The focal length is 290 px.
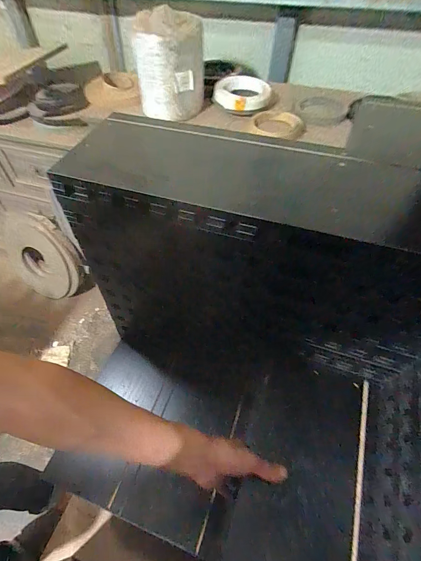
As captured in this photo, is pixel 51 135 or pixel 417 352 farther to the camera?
pixel 51 135

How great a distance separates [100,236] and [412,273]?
1.311ft

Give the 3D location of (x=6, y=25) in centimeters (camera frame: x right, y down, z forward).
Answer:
(-89.3, -106.5, 138.4)

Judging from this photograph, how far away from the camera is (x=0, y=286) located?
1.609m

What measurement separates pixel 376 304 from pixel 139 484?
518 millimetres

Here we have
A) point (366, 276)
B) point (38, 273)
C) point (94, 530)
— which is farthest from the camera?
point (38, 273)

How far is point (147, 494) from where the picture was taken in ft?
1.590

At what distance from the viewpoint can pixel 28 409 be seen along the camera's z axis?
0.843 ft

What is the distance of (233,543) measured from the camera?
46.5 cm

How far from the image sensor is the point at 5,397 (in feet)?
0.814

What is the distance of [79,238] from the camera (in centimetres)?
46.2

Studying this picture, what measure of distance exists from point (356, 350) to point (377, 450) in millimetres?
146

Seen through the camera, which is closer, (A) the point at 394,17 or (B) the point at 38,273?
(A) the point at 394,17

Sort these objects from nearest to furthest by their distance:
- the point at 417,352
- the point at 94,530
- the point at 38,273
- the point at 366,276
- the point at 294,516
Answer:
the point at 366,276 < the point at 417,352 < the point at 294,516 < the point at 94,530 < the point at 38,273

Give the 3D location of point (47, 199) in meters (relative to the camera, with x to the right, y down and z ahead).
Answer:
(-0.706, -0.326, 1.258)

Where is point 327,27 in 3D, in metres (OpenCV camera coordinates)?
(0.348, -0.756, 1.085)

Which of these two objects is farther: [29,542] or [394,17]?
[394,17]

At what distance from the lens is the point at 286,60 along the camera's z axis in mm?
1337

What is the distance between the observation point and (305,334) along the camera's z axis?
456 mm

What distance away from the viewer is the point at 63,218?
1.290m

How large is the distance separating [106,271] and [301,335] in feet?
1.130

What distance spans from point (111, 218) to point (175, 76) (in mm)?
644

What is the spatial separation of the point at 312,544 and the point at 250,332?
0.390m
